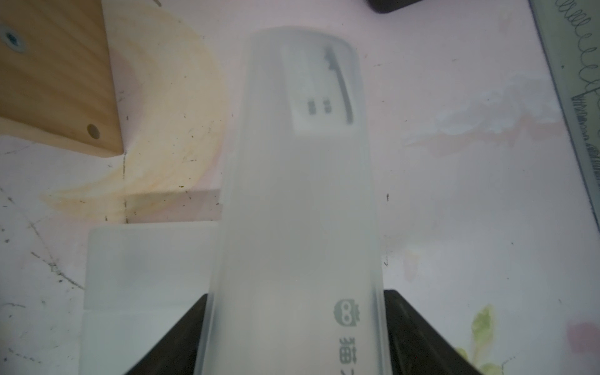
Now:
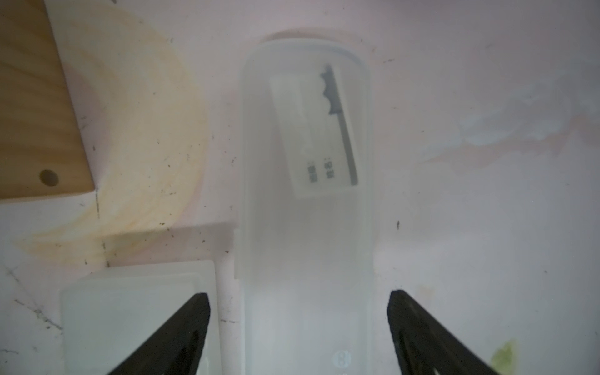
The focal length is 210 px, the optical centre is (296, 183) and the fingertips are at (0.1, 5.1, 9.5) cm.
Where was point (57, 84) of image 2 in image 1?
[104, 61]
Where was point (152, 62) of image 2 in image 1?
[186, 52]
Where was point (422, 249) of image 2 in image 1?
[408, 220]
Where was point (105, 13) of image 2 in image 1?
[150, 13]
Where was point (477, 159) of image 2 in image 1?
[450, 145]
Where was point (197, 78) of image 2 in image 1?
[222, 66]
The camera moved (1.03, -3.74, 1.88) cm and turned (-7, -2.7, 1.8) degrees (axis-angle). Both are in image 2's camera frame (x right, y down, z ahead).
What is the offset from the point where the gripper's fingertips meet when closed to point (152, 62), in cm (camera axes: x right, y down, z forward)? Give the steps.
In image 1: (186, 52)
Lens distortion: small, but non-square pixels can throw off triangulation
Depth ~ 13.0 cm
Right of the camera ~ -8.9 cm
Down from the camera ~ -7.0 cm
From the fingertips = (right, down, depth) - fingertips = (-8.9, -7.0, 13.0) - (0.1, 5.1, 9.5) = (-9.0, -12.1, 3.5) cm
If I closed now, would that point be between the fingertips? no
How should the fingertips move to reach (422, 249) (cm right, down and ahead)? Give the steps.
In image 1: (408, 220)
Lens distortion: small
Corrected for the turn = (408, 220) rotated by (7, 2.7, -1.8) degrees = (420, 191)
Disparity in y = 191 - 249 = -58 px
Pixels from centre = 191 - 183 = 8 px
Depth = (focal length * move down - pixels from centre * move ahead) / disparity = (210 * (-3.74) - 8 * 1.88) / (-58) = (-785.4 - 15.04) / (-58) = -800.44 / (-58) = 13.8 cm
Right of the camera ~ 8.3 cm
Down from the camera ~ 4.1 cm
From the fingertips = (right, down, depth) - fingertips = (8.3, 4.1, 13.8) - (0.1, 5.1, 9.5) = (8.2, -1.0, 4.3) cm
If I closed now, would that point be between the fingertips? no
